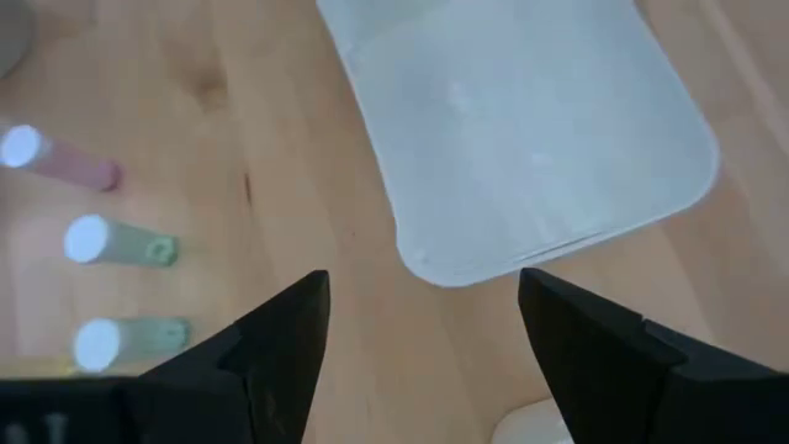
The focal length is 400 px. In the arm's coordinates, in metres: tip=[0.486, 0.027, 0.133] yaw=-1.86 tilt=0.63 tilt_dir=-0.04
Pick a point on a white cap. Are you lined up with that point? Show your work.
White cap: at (86, 241)
Spot straight below the gripper: (451, 306)
Error right in the image ≈ -0.192 m
Error up in the image ≈ 0.032 m
Image right, in the arm's axes = (cos(yaw), sin(yaw)) = (cos(-1.86), sin(-1.86)) = (-0.285, -0.958)
Image up, in the arm's axes = (-sin(yaw), cos(yaw)) = (0.958, -0.285)
Move = error right * image right + error up * image up = -0.192 * (-0.285, -0.958) + 0.032 * (0.958, -0.285) = (0.085, 0.175) m
New position = tip + move = (0.486, 0.027) + (0.085, 0.175) = (0.571, 0.202) m
Distance to move = sqrt(0.085^2 + 0.175^2) = 0.195 m
Lined up (within 0.02 m)? 0.195 >= 0.02, so no
